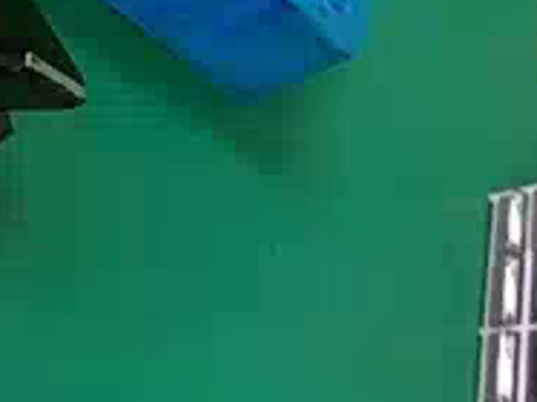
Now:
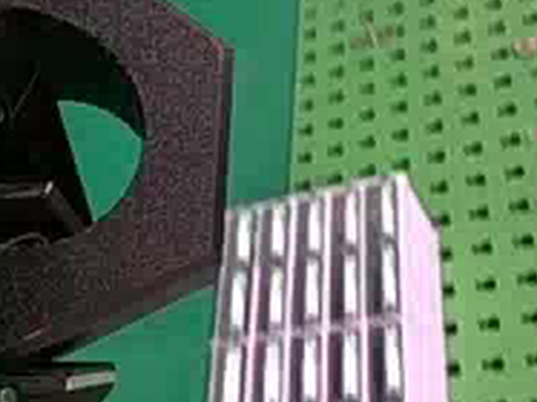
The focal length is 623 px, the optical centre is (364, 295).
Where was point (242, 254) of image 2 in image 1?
[513, 238]
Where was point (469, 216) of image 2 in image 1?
out of view
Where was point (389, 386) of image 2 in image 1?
out of view
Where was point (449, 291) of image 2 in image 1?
out of view
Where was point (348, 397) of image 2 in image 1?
out of view
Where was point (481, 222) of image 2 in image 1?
out of view
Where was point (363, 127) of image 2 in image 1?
out of view
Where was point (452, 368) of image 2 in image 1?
out of view
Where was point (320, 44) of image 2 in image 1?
out of view
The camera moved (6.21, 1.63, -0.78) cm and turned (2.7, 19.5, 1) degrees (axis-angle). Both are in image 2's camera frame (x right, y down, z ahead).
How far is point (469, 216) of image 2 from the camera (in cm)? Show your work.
In image 1: out of view, so can't triangulate
Depth ≈ 78.5 cm
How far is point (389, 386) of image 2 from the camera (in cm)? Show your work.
In image 1: out of view, so can't triangulate
Depth ≈ 56.6 cm
